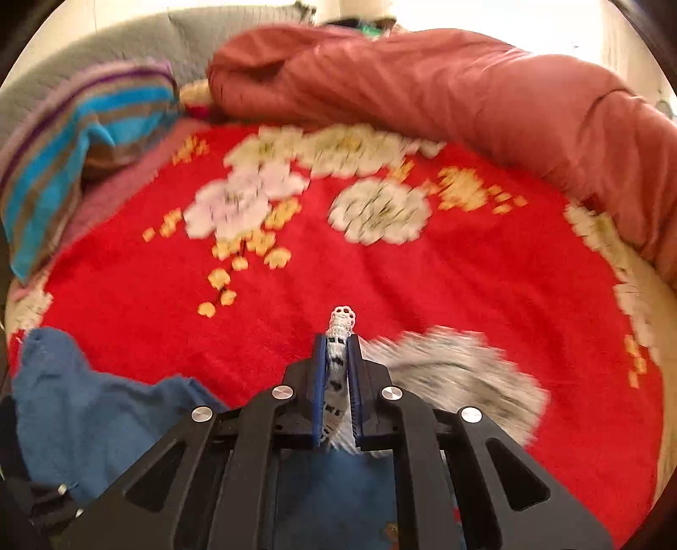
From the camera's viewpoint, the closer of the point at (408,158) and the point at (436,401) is the point at (436,401).
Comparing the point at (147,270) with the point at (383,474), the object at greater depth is the point at (147,270).
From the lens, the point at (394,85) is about 33.6 centimetres away.
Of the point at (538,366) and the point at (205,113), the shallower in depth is the point at (538,366).
